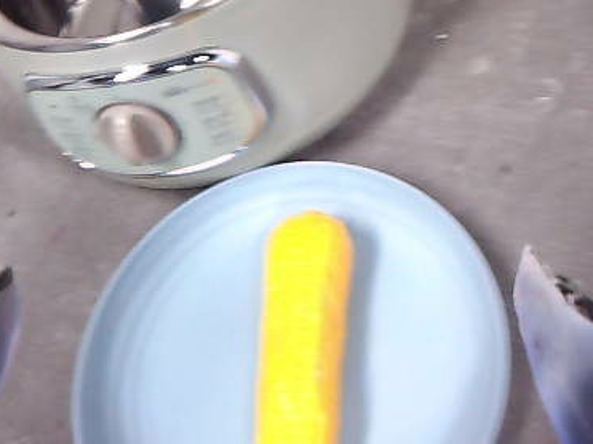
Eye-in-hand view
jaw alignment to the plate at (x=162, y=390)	left: 0.053 meters / down: 0.164 meters
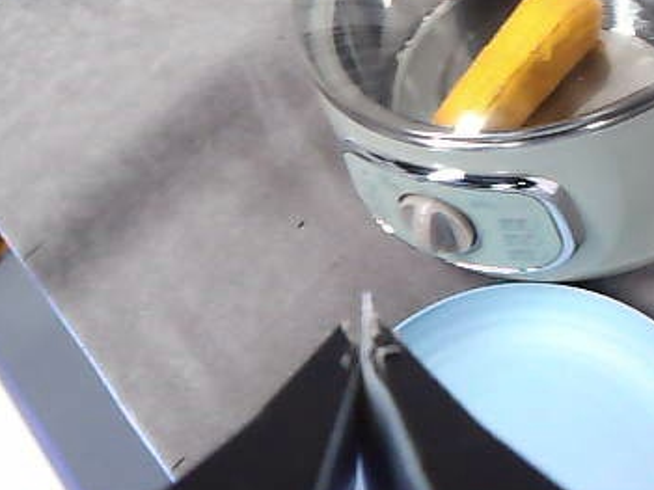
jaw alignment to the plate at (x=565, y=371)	right: 0.100 meters / down: 0.165 meters
